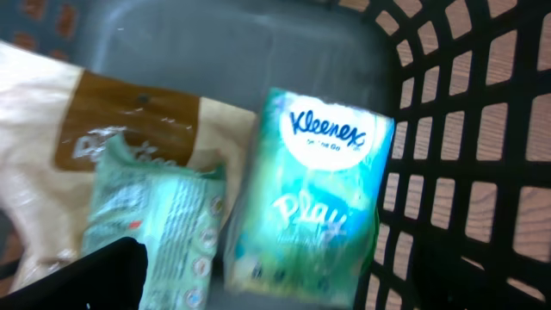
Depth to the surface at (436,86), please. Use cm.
16.6cm.
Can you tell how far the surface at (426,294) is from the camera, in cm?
8.8cm.
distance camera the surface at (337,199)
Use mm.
100mm.
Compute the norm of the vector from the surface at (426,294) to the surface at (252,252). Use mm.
58mm.
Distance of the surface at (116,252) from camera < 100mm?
Yes.
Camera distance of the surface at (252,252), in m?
0.100m.
